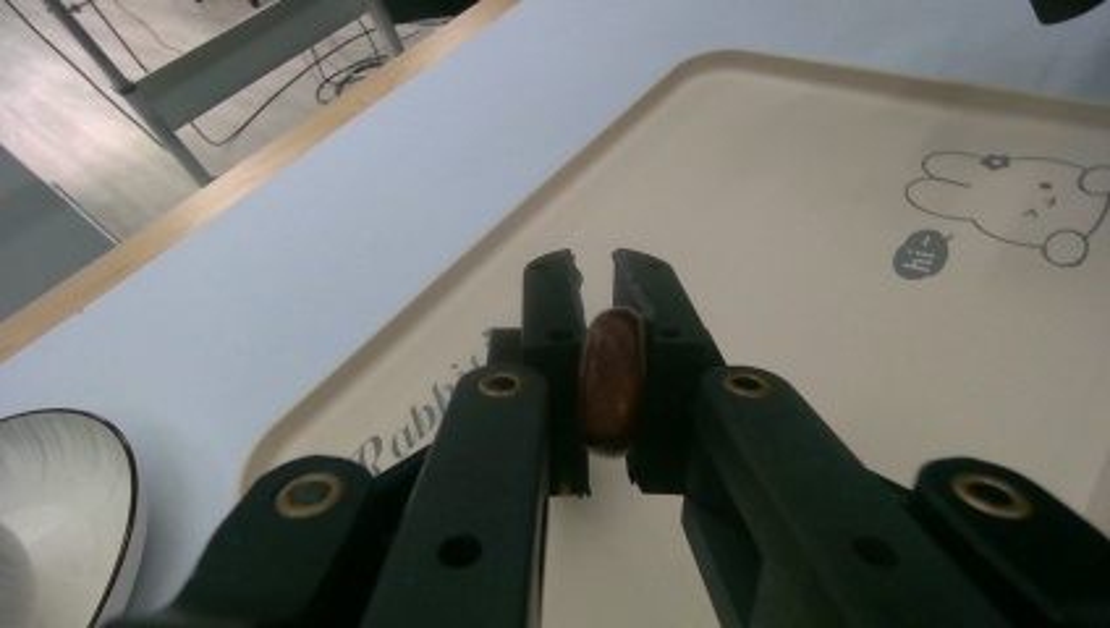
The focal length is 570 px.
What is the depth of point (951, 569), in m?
0.049
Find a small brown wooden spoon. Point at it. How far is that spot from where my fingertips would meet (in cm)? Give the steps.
Where the fingertips would meet: at (605, 324), depth ≈ 11.2 cm
Small brown wooden spoon: at (611, 372), depth ≈ 8.5 cm
Forward = object depth - fingertip depth = 8.5 - 11.2 = -2.7 cm
Right of the fingertips ≈ -0.2 cm
Down from the fingertips ≈ 0.7 cm
Total distance = √(forward² + right² + down²) = √((-2.7)² + (-0.2)² + 0.7²) = 2.8 cm
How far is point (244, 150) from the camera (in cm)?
193.5
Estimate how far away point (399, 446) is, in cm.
24.2
